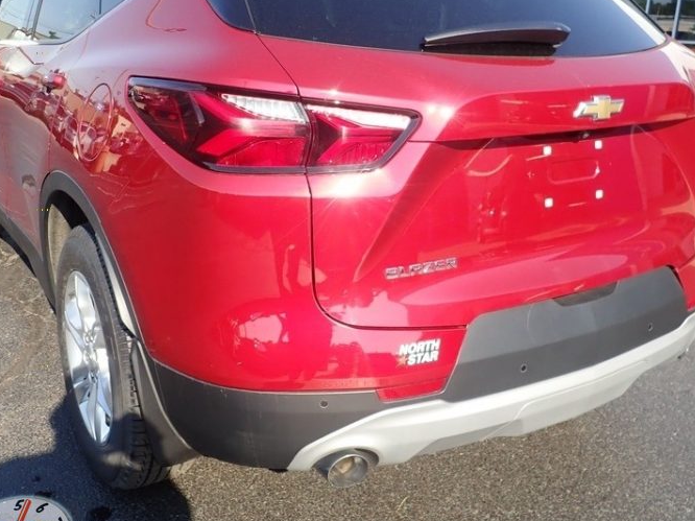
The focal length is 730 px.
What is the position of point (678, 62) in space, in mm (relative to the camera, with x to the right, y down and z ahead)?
(1038, -622, 2287)

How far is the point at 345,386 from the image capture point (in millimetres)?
1757

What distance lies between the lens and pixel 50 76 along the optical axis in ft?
8.40

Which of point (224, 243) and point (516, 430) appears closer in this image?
point (224, 243)

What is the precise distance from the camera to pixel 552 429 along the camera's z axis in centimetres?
287

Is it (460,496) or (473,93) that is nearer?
(473,93)

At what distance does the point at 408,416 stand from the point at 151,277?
0.74 metres

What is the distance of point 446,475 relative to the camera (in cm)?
257

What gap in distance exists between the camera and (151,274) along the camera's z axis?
1.89 meters

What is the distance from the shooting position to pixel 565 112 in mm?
1869

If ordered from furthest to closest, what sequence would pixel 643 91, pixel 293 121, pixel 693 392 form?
1. pixel 693 392
2. pixel 643 91
3. pixel 293 121

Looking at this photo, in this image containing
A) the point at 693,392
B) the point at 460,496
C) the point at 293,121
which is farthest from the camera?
the point at 693,392

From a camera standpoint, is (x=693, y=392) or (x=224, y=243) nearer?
(x=224, y=243)

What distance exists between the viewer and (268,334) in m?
1.72

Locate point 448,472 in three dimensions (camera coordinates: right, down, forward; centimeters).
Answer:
(35, 73, 259)

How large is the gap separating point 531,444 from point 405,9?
1685 mm

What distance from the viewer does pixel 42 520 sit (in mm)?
2289

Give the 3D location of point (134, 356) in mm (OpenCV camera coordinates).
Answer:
(-600, 269, 2056)

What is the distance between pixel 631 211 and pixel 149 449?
1570mm

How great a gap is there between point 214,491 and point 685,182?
1.80m

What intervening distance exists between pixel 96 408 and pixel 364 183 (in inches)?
51.5

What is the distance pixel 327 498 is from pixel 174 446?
0.61 metres

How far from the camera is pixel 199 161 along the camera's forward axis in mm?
1720
